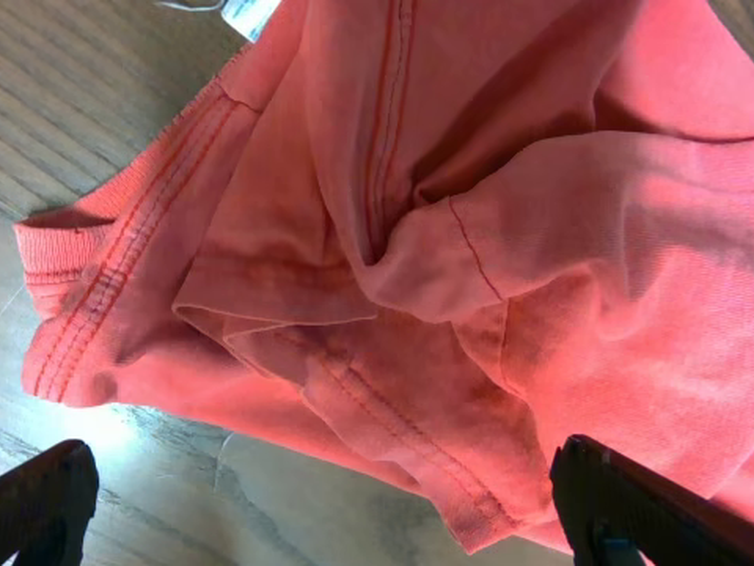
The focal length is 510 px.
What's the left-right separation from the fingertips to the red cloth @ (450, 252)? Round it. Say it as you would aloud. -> four centimetres right
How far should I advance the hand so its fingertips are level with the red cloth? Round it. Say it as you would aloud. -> seven centimetres
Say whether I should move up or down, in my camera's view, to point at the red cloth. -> up
